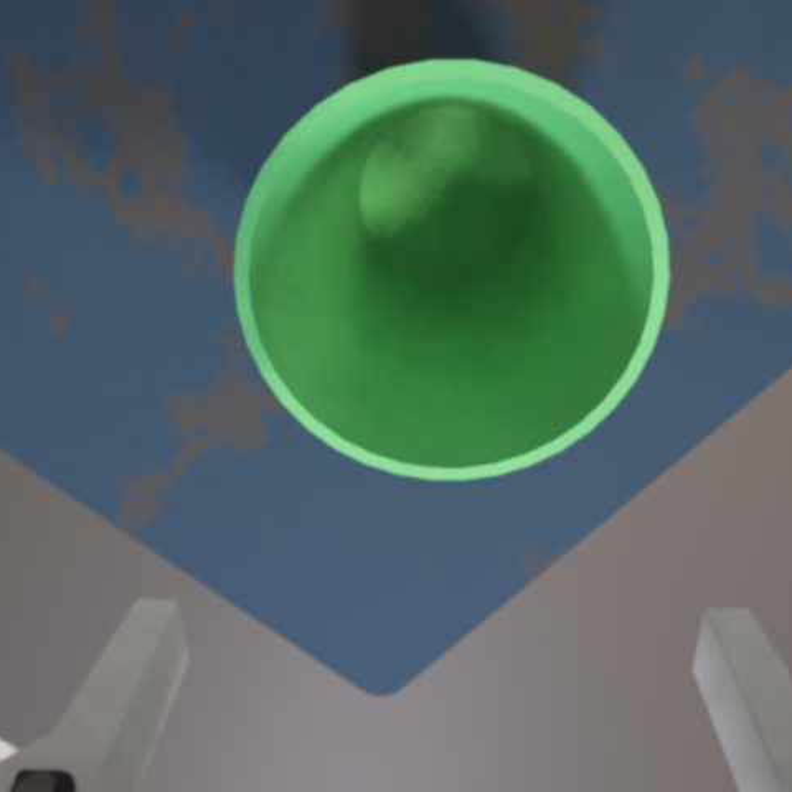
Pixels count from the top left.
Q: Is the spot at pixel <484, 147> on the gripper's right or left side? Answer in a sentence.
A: To line up with the spot at pixel <484, 147>, the gripper must shift right.
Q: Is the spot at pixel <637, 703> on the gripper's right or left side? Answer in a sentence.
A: To line up with the spot at pixel <637, 703>, the gripper must shift right.
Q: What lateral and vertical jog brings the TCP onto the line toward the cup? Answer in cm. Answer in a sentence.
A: To center the cup on the tool axis, the gripper moves 0.3 cm right and 1.4 cm up.
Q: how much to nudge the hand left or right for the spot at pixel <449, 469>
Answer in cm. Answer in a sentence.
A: For the fingers to line up with the spot at pixel <449, 469>, the hand should shift 0.2 cm right.
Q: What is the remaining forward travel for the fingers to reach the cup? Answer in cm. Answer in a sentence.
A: Counting only the direction the gripper points, the cup is ahead of the jaw tips by 16.0 cm.
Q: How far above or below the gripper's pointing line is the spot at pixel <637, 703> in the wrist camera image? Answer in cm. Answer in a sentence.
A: Aligning the fingers with the spot at pixel <637, 703>, as seen in the wrist camera, takes a vertical move of 18.9 cm down.
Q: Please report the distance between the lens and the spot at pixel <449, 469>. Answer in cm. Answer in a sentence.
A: The range from the camera to the spot at pixel <449, 469> is 18.0 cm.
